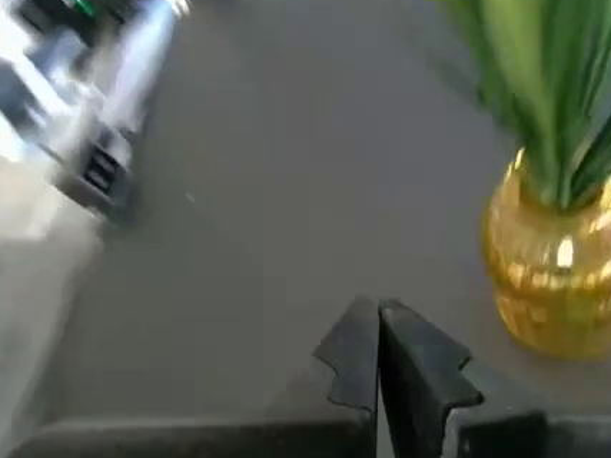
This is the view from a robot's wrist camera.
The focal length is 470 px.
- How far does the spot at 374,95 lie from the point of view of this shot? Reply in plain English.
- From the viewpoint of this photo, the spot at 374,95 is 36.8 centimeters away.
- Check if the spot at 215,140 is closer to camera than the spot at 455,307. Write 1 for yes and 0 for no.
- 0
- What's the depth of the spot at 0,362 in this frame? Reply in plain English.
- The z-distance from the camera to the spot at 0,362 is 40.3 centimeters.
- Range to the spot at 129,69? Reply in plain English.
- The spot at 129,69 lies at roughly 60.0 centimeters from the camera.
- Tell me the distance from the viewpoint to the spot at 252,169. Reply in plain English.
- The spot at 252,169 appears at a camera distance of 38.6 centimeters.
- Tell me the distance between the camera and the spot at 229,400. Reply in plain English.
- The depth of the spot at 229,400 is 28.2 centimeters.
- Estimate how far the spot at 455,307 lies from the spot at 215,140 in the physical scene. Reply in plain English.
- distance from the spot at 215,140 to the spot at 455,307 is roughly 27.5 centimeters
